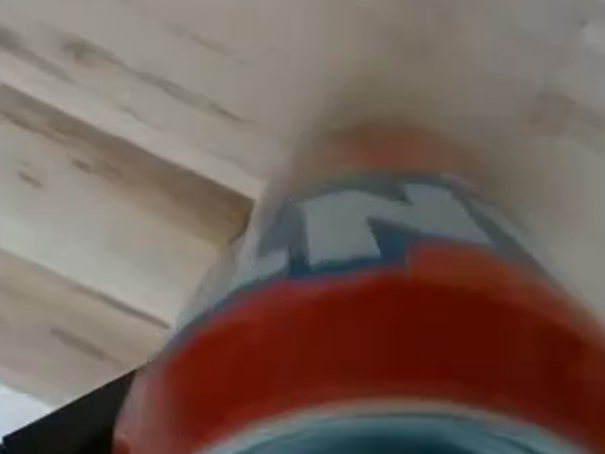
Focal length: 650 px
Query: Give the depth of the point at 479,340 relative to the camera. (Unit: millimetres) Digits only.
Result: 63
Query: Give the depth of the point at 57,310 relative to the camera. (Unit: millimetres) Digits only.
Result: 189
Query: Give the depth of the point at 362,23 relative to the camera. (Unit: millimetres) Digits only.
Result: 158
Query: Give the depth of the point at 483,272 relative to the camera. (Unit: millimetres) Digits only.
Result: 70
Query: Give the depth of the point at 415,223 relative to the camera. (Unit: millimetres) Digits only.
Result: 84
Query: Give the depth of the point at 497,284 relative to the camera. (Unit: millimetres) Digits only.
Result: 69
